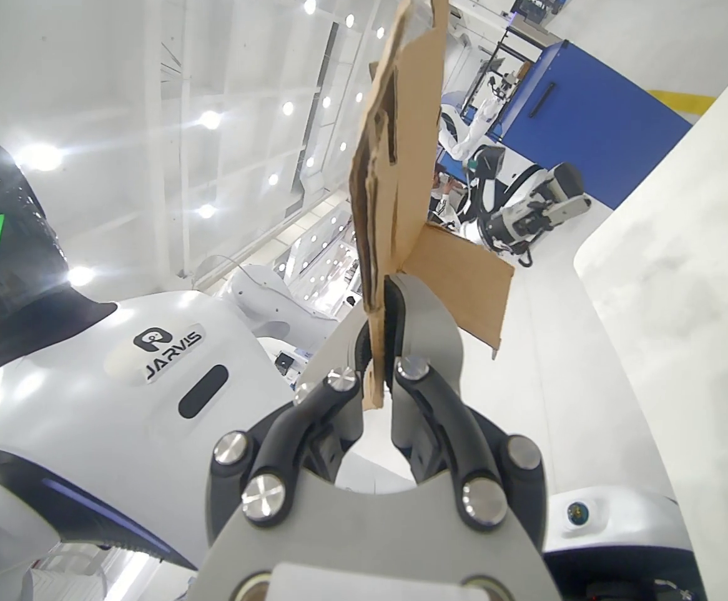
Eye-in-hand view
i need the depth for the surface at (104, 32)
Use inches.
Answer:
Looks like 105.0 in.
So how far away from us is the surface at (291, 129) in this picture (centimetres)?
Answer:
It's roughly 539.4 cm from the lens.
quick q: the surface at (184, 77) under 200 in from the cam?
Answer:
yes
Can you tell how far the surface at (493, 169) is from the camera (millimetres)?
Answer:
413 mm or so.
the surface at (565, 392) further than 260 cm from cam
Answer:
no
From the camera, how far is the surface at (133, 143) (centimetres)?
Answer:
Close to 348.3 cm.
